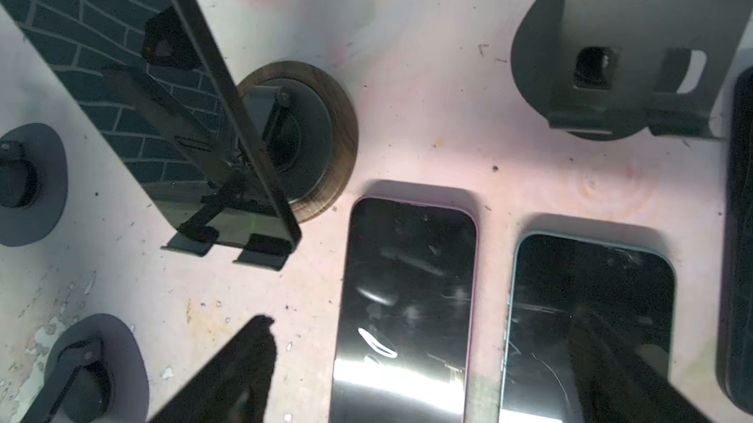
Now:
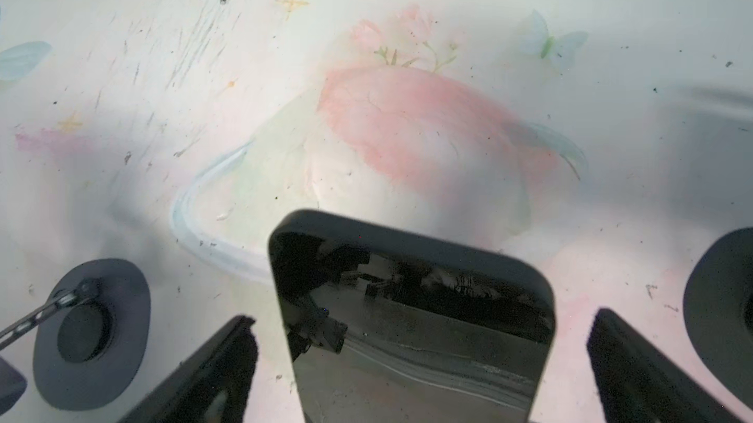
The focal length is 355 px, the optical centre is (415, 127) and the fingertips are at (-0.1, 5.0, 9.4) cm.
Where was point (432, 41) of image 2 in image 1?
out of view
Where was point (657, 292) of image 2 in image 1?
[488, 49]
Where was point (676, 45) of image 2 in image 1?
out of view
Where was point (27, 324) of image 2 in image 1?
out of view
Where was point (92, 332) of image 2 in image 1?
[20, 182]
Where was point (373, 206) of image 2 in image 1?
[236, 30]
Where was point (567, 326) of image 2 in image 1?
[406, 96]
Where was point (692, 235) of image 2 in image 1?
out of view
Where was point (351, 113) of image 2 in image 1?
out of view
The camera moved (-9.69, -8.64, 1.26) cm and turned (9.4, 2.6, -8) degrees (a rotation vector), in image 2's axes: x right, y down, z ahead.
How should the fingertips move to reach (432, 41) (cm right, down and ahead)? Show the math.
In image 1: out of view, so can't triangulate
Depth by eye ~ 25.5 cm
Right of the camera ~ 1.2 cm
Down from the camera ~ -5.8 cm
From the fingertips = (right, down, depth) - fingertips = (1.2, -5.8, 25.5) - (-0.1, 5.0, 9.4) = (1.3, -10.8, 16.1) cm
Would the fingertips close on that exact spot? no
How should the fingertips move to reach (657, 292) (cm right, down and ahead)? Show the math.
In image 1: (488, 49)
Lens distortion: small
Corrected for the turn = (488, 49) rotated by (-9.4, -2.6, 8) degrees = (476, 118)
Parallax in x = 476 - 657 = -181 px
Pixels from centre = 476 - 415 = 61 px
Depth = (focal length * move right - pixels from centre * move ahead) / parallax = (355 * (-9.69) - 61 * 1.26) / (-181) = (-3439.95 - 76.86) / (-181) = -3516.81 / (-181) = 19.4 cm
Right of the camera ~ 13.2 cm
Down from the camera ~ 8.4 cm
From the fingertips = (right, down, depth) - fingertips = (13.2, 8.4, 19.4) - (-0.1, 5.0, 9.4) = (13.3, 3.4, 10.0) cm
Would the fingertips close on that exact spot? no
